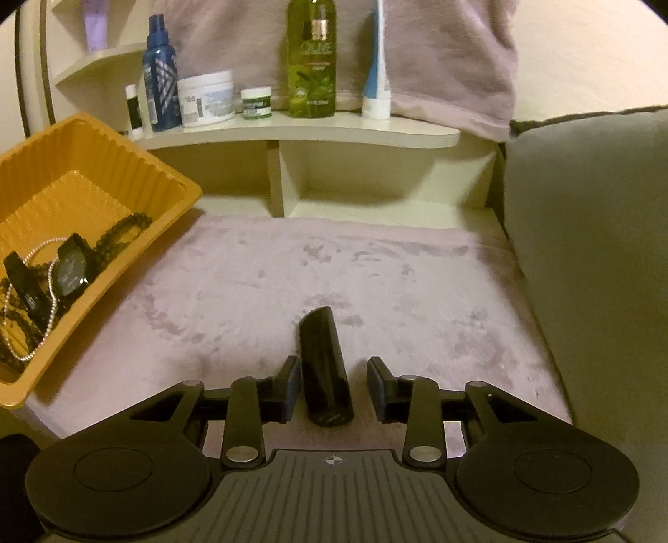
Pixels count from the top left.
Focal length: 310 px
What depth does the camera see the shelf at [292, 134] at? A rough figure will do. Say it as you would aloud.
ten inches
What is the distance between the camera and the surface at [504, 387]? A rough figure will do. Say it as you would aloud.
six inches
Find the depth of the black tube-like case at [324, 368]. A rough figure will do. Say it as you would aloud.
six inches
